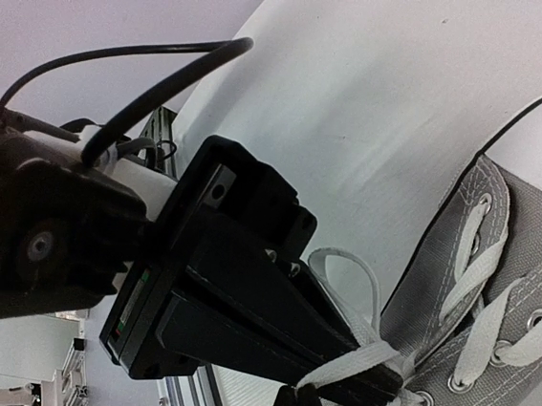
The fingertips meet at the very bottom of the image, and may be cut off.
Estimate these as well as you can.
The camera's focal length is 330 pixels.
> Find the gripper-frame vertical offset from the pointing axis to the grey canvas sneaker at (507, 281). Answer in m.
Up 0.03 m.
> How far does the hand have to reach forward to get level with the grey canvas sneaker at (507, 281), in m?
Approx. 0.02 m.
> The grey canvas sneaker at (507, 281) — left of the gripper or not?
no
